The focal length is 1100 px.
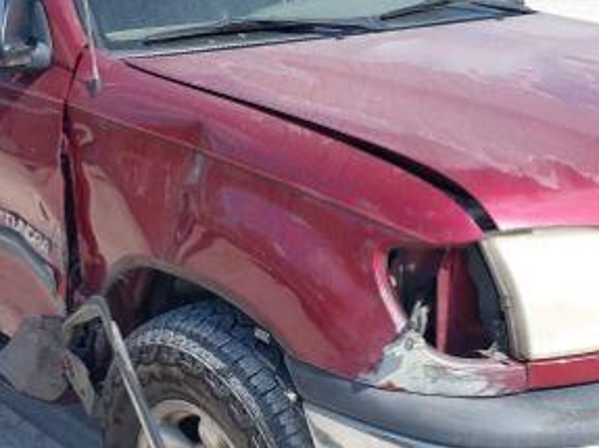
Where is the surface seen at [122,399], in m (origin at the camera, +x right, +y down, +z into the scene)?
(-0.45, 0.44, 2.80)

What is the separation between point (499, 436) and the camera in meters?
2.06

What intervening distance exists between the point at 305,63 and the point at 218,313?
71 centimetres

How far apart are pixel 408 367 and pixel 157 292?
940 millimetres

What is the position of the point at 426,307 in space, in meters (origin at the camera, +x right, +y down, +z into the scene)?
(0.25, 0.17, 2.21)

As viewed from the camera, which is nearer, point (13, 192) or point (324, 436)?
point (324, 436)

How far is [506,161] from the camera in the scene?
7.31 ft

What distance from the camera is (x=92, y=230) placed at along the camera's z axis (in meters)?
2.85

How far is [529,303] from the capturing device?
7.00 ft

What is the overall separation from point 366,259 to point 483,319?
0.27 metres

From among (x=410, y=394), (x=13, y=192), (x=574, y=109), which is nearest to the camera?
(x=410, y=394)

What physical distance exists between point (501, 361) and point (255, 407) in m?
0.53

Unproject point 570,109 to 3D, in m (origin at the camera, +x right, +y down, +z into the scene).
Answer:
(0.61, -0.26, 2.50)

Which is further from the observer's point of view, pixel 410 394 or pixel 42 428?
pixel 42 428

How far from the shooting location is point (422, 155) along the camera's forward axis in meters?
2.22

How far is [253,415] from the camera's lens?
7.65 feet

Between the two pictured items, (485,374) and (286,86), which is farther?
(286,86)

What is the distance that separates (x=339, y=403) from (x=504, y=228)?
0.47 m

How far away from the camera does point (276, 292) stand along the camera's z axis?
2282 millimetres

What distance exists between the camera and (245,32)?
10.1 ft

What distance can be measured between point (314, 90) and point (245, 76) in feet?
0.69

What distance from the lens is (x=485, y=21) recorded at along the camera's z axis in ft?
11.5

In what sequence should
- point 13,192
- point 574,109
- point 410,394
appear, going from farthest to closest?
1. point 13,192
2. point 574,109
3. point 410,394
